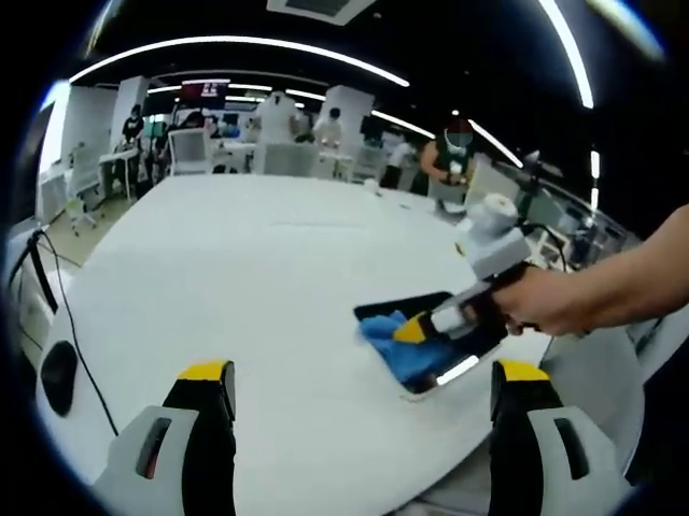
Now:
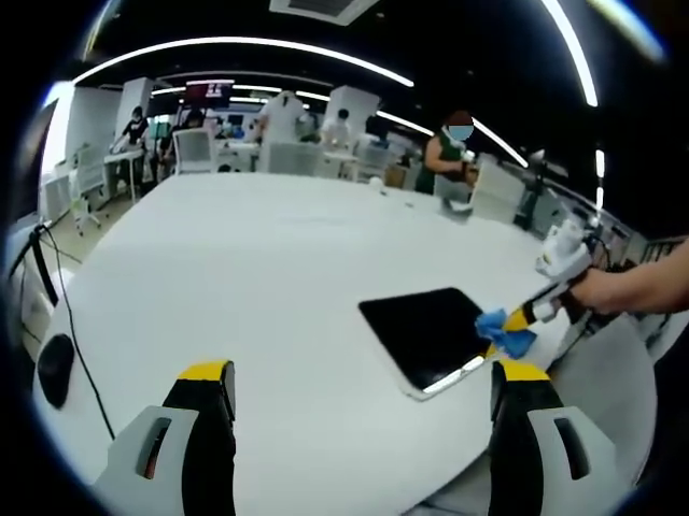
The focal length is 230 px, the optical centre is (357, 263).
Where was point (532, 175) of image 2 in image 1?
[527, 176]
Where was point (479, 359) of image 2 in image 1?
[474, 359]
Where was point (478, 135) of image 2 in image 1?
[475, 138]
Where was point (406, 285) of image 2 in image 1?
[400, 288]
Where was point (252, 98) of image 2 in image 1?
[247, 97]
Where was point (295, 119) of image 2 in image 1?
[290, 119]
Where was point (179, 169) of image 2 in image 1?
[174, 169]
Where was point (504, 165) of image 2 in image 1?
[498, 165]
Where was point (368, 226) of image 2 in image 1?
[363, 228]
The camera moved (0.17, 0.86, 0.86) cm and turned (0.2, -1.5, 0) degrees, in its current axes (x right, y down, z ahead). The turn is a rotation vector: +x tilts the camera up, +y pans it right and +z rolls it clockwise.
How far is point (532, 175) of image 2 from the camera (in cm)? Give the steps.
Same point in image 1: (527, 176)
Lens distortion: too large to triangulate
Depth ≈ 169.4 cm
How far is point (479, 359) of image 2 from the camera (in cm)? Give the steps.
Same point in image 1: (474, 359)
Lens distortion: too large to triangulate
Depth ≈ 26.7 cm
